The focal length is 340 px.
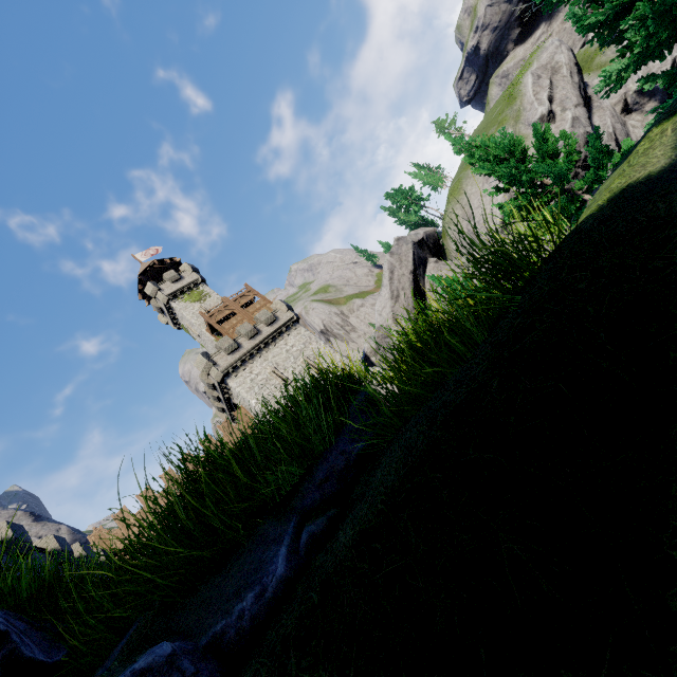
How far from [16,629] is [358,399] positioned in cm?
340

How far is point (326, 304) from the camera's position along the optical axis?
2714 inches

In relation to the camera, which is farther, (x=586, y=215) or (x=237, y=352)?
(x=237, y=352)

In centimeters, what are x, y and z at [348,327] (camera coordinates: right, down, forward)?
(191, -211, 6419)

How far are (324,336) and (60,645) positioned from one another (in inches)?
2507

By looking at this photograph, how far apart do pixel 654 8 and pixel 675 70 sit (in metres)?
3.06

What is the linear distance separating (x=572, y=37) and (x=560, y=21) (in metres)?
3.63

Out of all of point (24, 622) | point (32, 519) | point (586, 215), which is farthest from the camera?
point (32, 519)

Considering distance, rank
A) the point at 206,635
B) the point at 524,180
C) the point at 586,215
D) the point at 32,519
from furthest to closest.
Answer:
the point at 32,519 → the point at 524,180 → the point at 586,215 → the point at 206,635

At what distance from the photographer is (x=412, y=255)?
41906 mm

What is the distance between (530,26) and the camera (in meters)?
61.5

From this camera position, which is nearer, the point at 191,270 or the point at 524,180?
the point at 524,180

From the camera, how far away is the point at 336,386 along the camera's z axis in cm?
416

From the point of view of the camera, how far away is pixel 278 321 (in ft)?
119

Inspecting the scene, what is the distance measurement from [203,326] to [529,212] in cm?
3526

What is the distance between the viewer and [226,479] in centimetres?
271

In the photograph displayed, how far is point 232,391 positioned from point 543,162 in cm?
2954

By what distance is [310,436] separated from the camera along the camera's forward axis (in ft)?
9.31

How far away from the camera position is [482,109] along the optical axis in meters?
78.6

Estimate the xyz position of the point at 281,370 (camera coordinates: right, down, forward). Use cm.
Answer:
(-552, 315, 3303)

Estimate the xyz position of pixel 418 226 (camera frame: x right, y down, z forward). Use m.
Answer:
(16.09, -22.48, 68.19)

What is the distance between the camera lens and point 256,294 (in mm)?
39500
